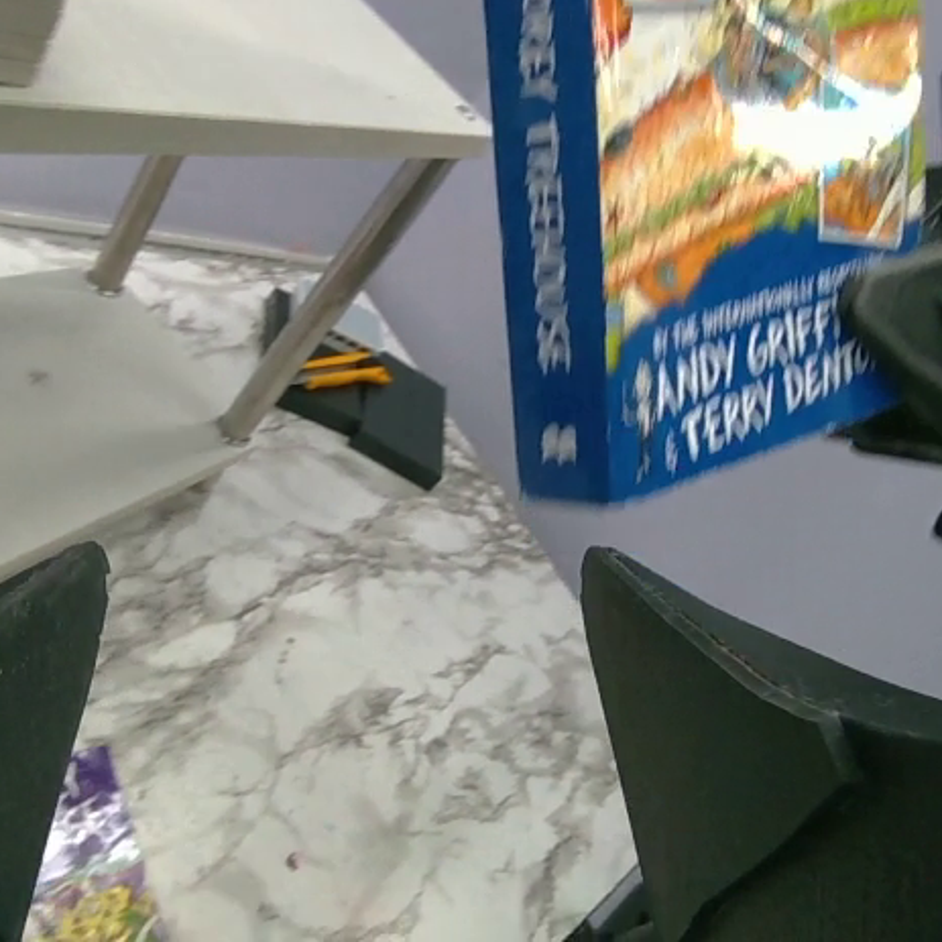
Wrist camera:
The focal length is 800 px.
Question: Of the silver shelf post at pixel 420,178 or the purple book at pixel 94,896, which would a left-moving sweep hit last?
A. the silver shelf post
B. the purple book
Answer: B.

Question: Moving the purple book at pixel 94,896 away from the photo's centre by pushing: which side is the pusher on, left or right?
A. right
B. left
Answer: A.

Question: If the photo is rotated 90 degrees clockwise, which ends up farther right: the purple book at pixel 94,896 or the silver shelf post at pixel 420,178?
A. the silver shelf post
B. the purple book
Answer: A.

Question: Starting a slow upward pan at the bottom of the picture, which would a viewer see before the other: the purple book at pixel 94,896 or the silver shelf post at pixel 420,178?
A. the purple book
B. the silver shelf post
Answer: A.

